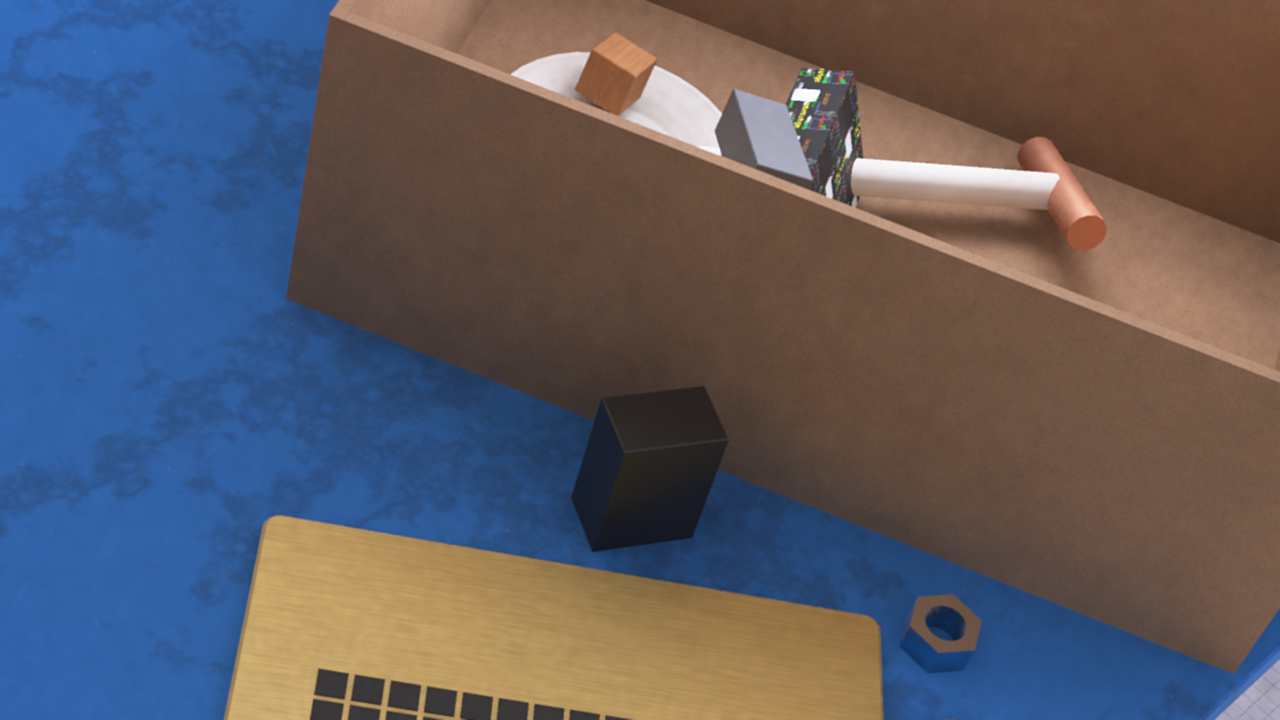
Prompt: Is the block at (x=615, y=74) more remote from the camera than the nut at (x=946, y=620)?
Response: yes

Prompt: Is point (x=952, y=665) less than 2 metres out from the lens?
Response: yes

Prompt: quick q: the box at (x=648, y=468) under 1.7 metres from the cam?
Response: yes

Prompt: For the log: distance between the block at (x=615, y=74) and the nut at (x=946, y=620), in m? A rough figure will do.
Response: approx. 0.4 metres

